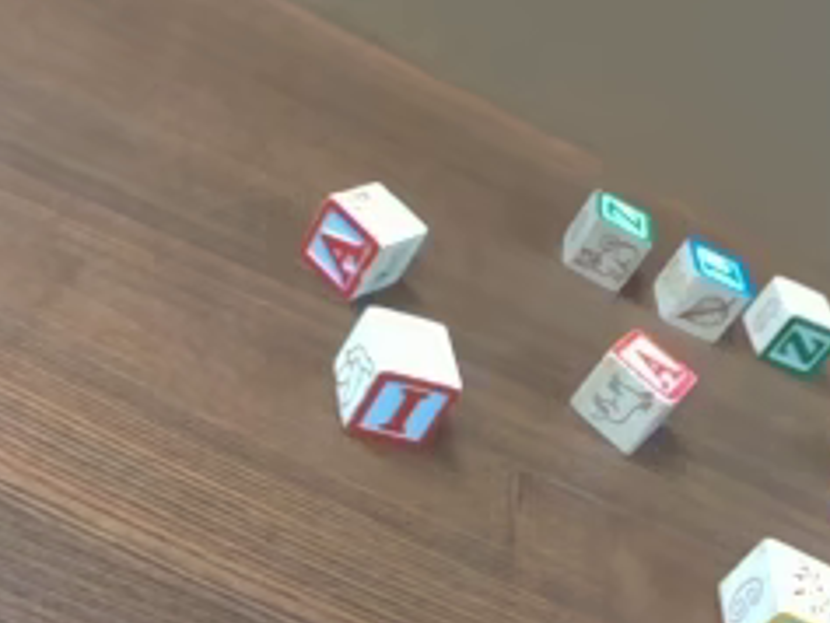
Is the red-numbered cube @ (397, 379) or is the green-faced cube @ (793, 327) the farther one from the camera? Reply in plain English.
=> I think the green-faced cube.
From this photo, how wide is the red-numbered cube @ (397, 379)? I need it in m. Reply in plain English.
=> Maybe 0.039 metres.
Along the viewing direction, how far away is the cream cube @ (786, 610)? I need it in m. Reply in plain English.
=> It's 0.344 metres away.
